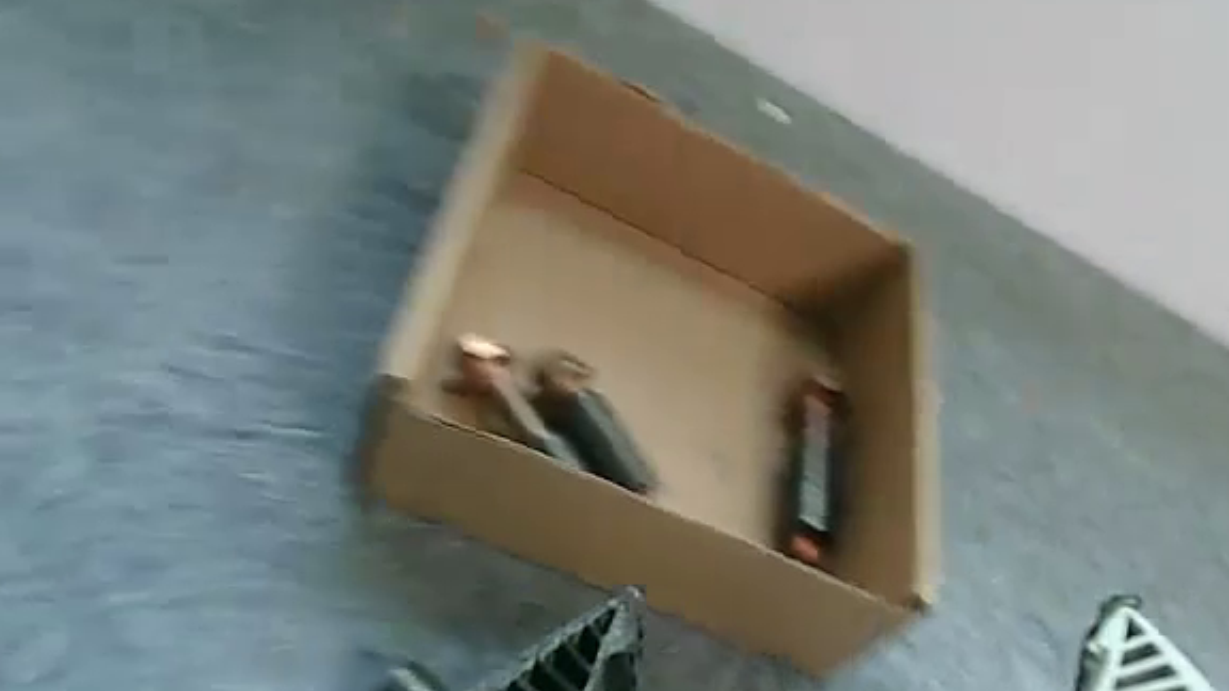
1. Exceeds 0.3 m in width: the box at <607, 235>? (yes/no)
no
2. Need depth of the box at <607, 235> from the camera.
0.343 m
